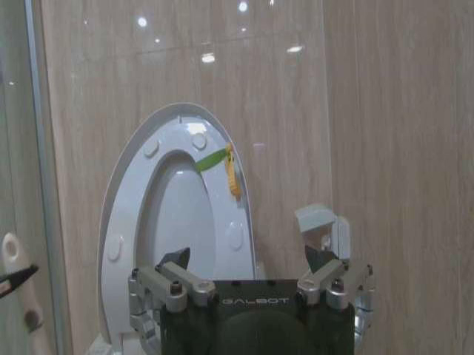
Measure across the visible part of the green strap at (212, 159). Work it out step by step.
Actual size ≈ 8.2 cm
Edges: (197, 169), (226, 152)
Size in the image = √((226 - 197)² + (169 - 152)²) = 34 px
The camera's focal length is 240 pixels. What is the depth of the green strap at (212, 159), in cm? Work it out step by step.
Distance from the camera = focal length × actual size / size in the image = 240 × 8.2 / 34 = 57.9 cm
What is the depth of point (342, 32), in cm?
71.2
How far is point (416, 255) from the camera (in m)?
0.42
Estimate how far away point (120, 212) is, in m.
0.61
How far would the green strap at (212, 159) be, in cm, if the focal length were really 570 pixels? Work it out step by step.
Distance from the camera = focal length × actual size / size in the image = 570 × 8.2 / 34 = 137.5 cm
